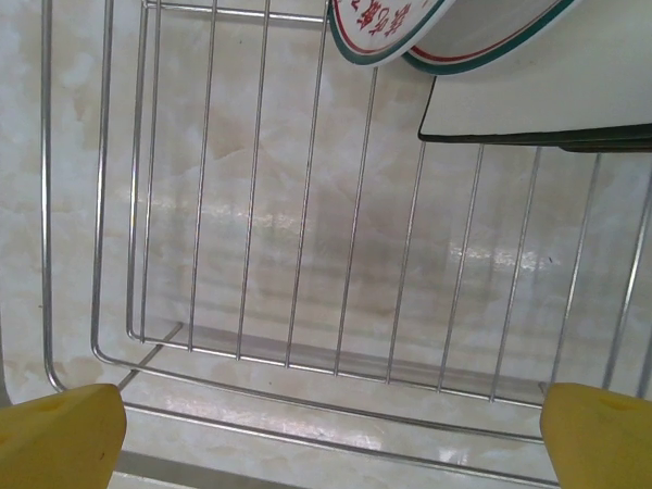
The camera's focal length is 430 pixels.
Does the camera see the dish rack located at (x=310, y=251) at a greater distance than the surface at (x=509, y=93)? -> Yes.
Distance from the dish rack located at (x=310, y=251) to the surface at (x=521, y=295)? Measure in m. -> 0.130 m.
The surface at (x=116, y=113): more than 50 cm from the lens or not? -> No.
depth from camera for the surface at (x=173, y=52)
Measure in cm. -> 26.1 cm.
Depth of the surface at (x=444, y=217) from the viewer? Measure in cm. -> 25.4 cm.
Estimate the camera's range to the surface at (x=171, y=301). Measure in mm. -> 284 mm.
